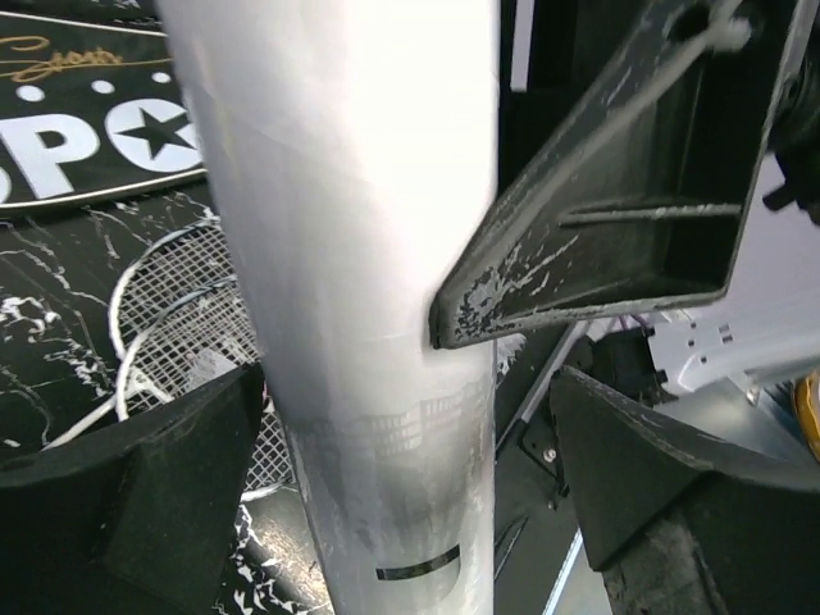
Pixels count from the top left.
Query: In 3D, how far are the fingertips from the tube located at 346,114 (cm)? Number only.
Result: 8.1
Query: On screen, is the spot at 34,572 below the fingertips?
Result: yes
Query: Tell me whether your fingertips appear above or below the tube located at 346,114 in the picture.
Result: below
